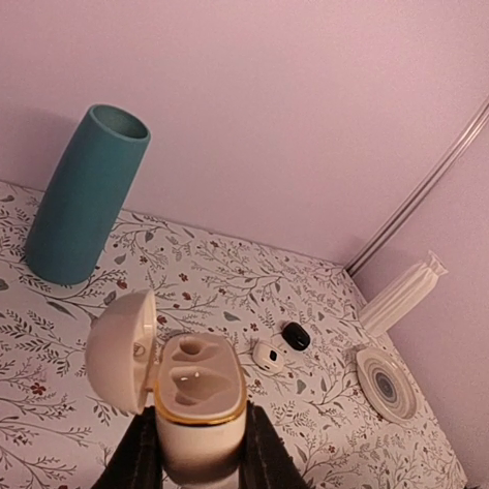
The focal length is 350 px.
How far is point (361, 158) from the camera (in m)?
0.705
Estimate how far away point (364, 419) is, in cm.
52.8
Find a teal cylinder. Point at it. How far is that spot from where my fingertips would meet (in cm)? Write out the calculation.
Where the fingertips would meet: at (200, 421), depth ≈ 9.4 cm
Teal cylinder: at (97, 167), depth ≈ 32.5 cm
Ahead = object depth - fingertip depth = 32.5 - 9.4 = 23.1 cm
Right of the fingertips ≈ -9.8 cm
Down from the fingertips ≈ -12.4 cm
Straight-line distance = sqrt(ahead^2 + right^2 + down^2) = sqrt(23.1^2 + (-9.8)^2 + (-12.4)^2) = 28.0 cm
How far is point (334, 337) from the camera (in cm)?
67.0
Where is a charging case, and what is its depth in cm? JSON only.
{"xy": [196, 385], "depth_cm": 8.2}
